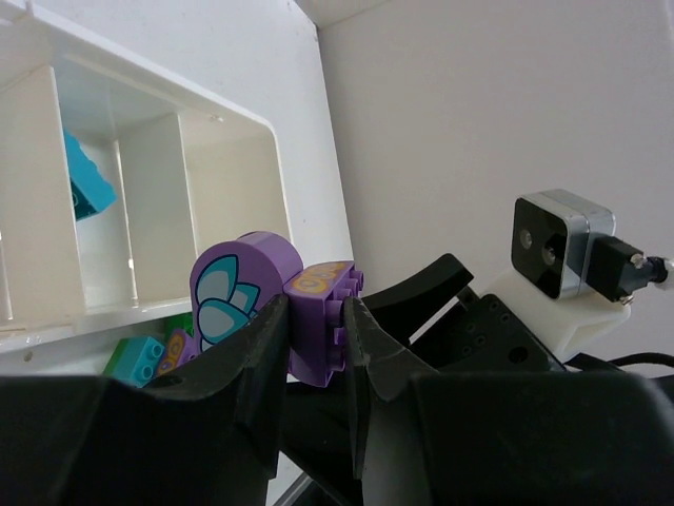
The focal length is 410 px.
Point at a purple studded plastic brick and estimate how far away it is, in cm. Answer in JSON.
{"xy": [237, 274], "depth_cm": 16.1}
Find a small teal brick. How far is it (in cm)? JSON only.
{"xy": [141, 353], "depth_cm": 27.4}
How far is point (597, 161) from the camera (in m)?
0.632
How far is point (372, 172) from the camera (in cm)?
77.9
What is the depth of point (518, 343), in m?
0.164
